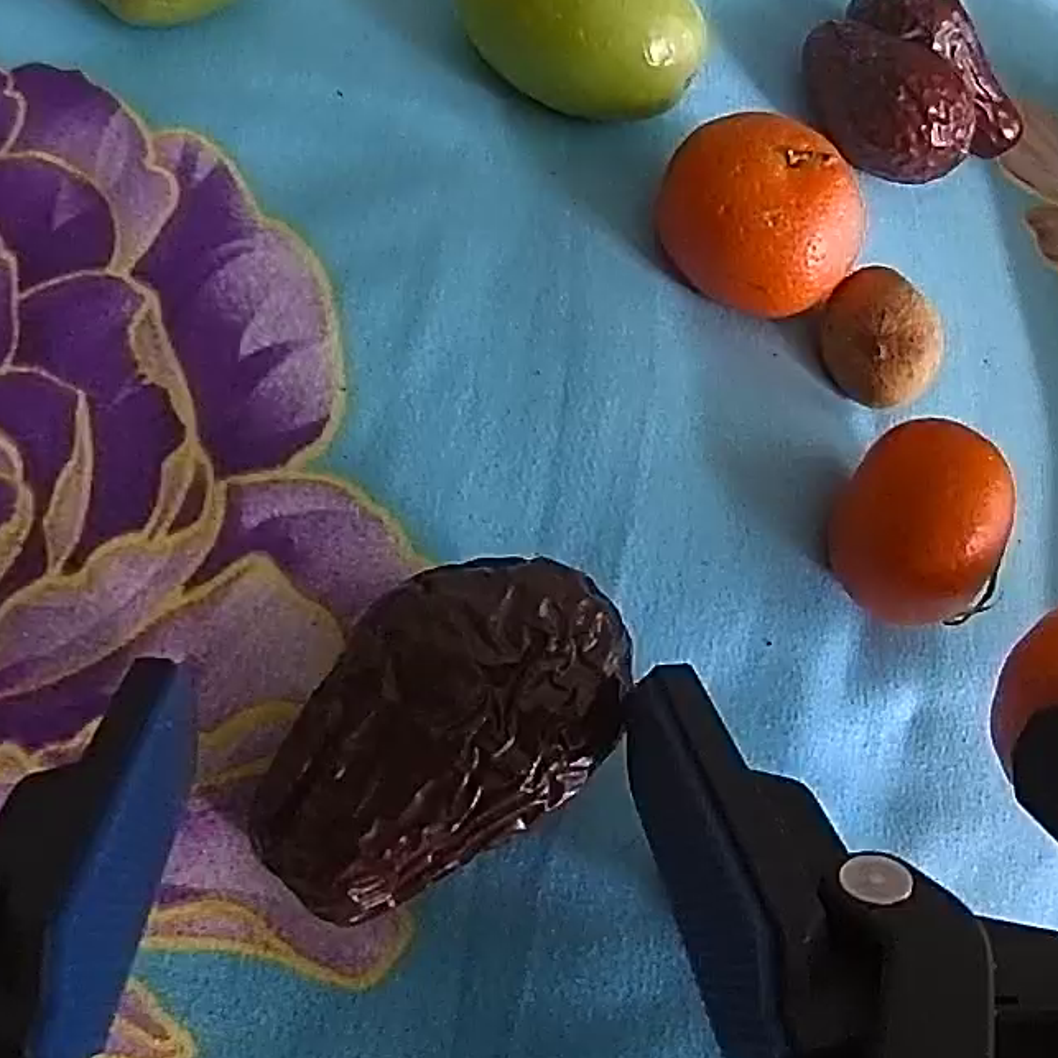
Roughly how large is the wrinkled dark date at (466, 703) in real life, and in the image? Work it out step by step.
Actual size ~ 5.6 cm
Opposite edges: (251, 838), (617, 610)
Size in pixels = sqrt((617 - 251)**2 + (838 - 610)**2) = 431 px
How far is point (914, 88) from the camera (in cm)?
19.1
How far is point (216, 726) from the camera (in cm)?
13.4
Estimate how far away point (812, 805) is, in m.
0.088
